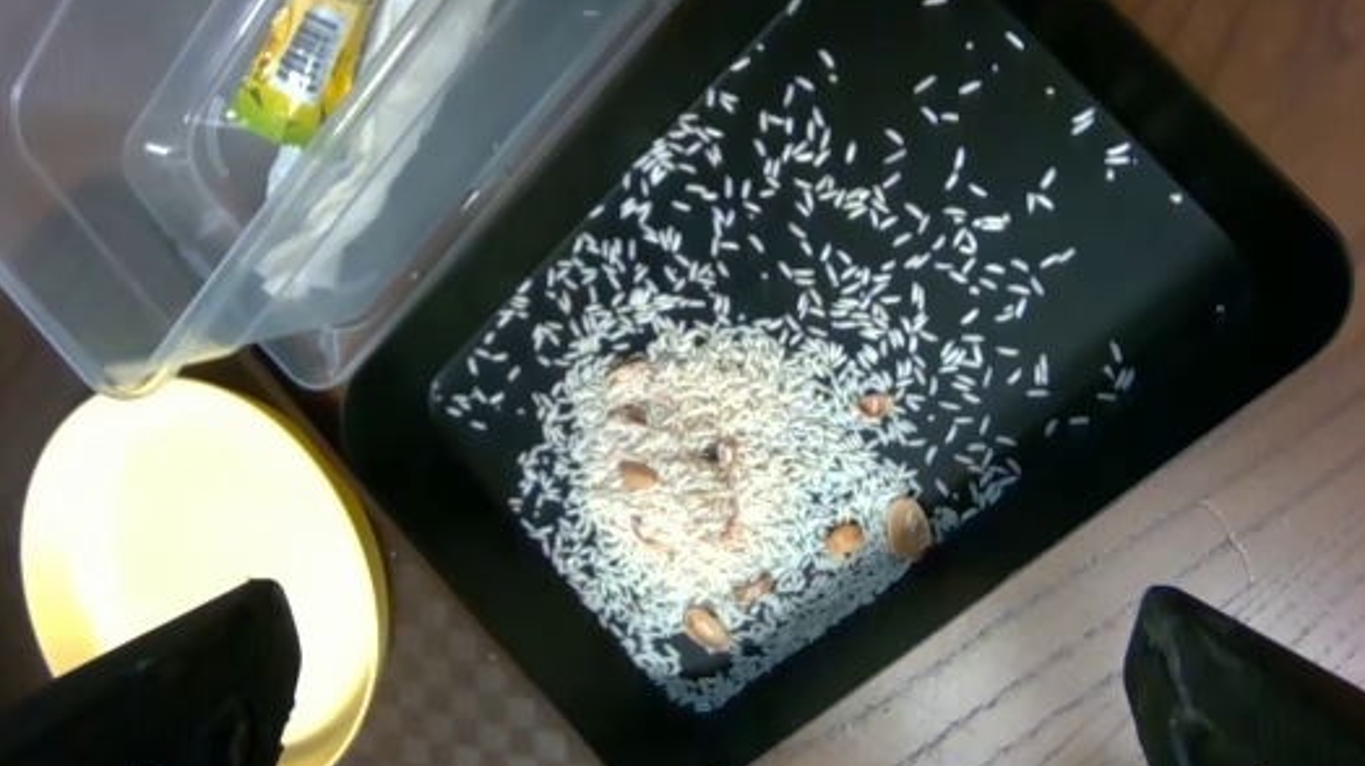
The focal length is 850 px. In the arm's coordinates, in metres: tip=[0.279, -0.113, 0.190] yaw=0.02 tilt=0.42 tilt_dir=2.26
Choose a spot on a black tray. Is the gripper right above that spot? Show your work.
Black tray: at (1256, 293)
Spot straight below the gripper: (860, 396)
Offset right in the picture ≈ 0.115 m
Offset up in the picture ≈ 0.036 m
Picture right, in the arm's axes = (cos(yaw), sin(yaw)) = (cos(0.02), sin(0.02)) = (1.000, 0.020)
Picture up, in the arm's axes = (-sin(yaw), cos(yaw)) = (-0.020, 1.000)
Move = offset right × picture right + offset up × picture up = 0.115 × (1.000, 0.020) + 0.036 × (-0.020, 1.000) = (0.114, 0.038) m
Goal = tip + move = (0.279, -0.113) + (0.114, 0.038) = (0.393, -0.075) m
Distance to move = √(0.114² + 0.038²) = 0.120 m
Lined up (within 0.02 m)? 0.120 ≥ 0.02, so no
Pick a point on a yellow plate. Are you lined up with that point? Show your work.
Yellow plate: at (183, 498)
Spot straight below the gripper: (860, 396)
Offset right in the picture ≈ -0.290 m
Offset up in the picture ≈ -0.058 m
Picture right, in the arm's axes = (cos(yaw), sin(yaw)) = (cos(0.02), sin(0.02)) = (1.000, 0.020)
Picture up, in the arm's axes = (-sin(yaw), cos(yaw)) = (-0.020, 1.000)
Move = offset right × picture right + offset up × picture up = -0.290 × (1.000, 0.020) + (-0.058) × (-0.020, 1.000) = (-0.289, -0.064) m
Goal = tip + move = (0.279, -0.113) + (-0.289, -0.064) = (-0.010, -0.177) m
Distance to move = √((-0.289)² + (-0.064)²) = 0.296 m
Lined up (within 0.02 m)? 0.296 ≥ 0.02, so no
